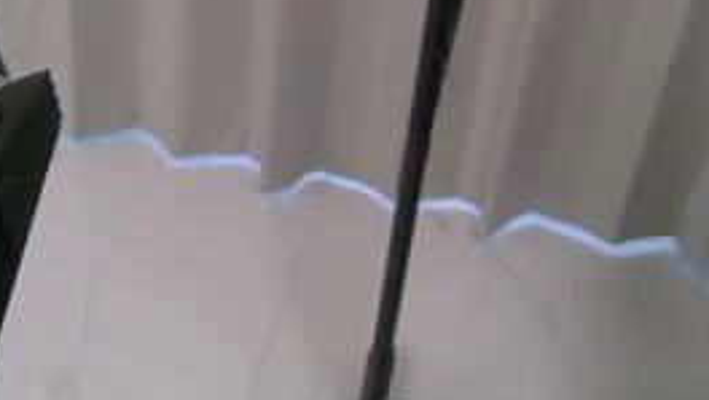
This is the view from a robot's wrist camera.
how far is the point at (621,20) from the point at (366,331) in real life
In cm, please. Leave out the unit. 66.6
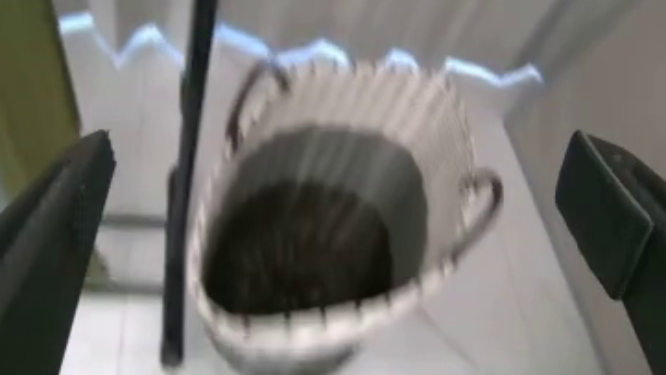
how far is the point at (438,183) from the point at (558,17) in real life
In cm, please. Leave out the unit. 84.5
